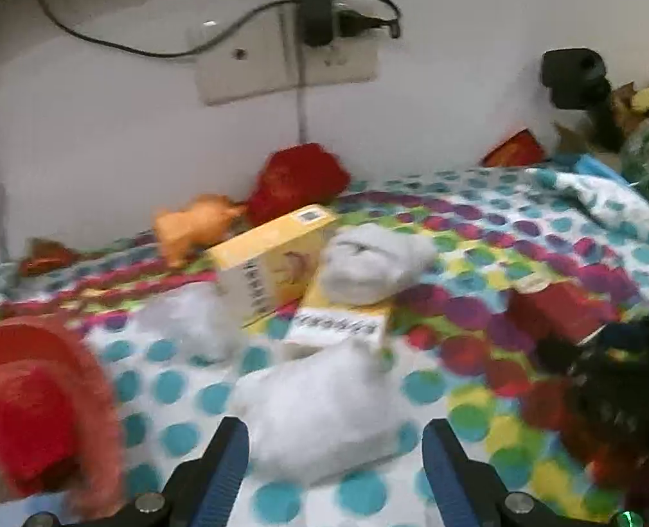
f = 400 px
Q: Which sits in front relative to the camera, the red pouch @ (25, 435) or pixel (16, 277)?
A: red pouch @ (25, 435)
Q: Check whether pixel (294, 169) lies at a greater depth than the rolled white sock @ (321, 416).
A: Yes.
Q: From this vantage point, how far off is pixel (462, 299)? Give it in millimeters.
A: 257
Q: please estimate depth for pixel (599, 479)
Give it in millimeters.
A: 137
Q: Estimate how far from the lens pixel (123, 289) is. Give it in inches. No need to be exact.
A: 12
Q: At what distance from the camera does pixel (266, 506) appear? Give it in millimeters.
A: 156
